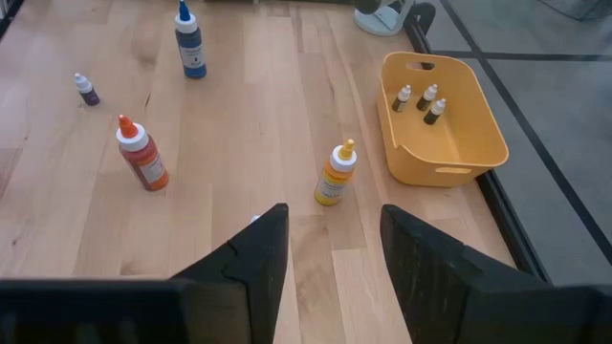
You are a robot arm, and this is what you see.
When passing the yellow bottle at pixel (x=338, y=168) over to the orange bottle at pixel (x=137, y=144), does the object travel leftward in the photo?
Yes
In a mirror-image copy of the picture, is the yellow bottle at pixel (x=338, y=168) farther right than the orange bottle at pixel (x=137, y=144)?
No
